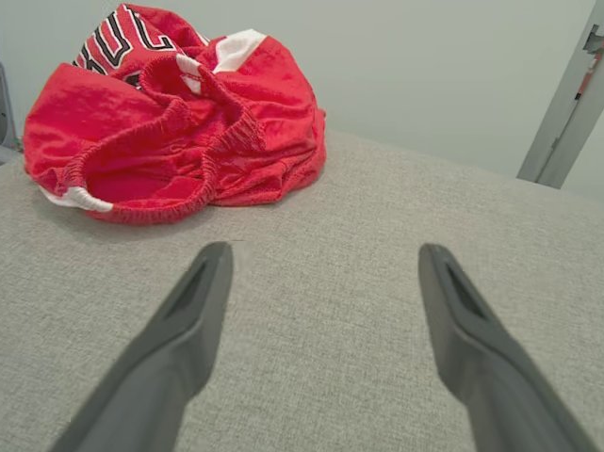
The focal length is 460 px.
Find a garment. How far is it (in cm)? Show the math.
Location: (175, 131)
Edges: (41, 94), (325, 160)
Span in pixels = √((325 − 41)² + (160 − 94)²) = 292 px
Real span ≈ 20.4 cm
Distance from the camera = focal length × real span ÷ span in pixels = 460 × 20.4 ÷ 292 = 32.1 cm
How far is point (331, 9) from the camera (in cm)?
68.9
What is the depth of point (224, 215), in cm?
31.5
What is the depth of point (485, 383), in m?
0.072
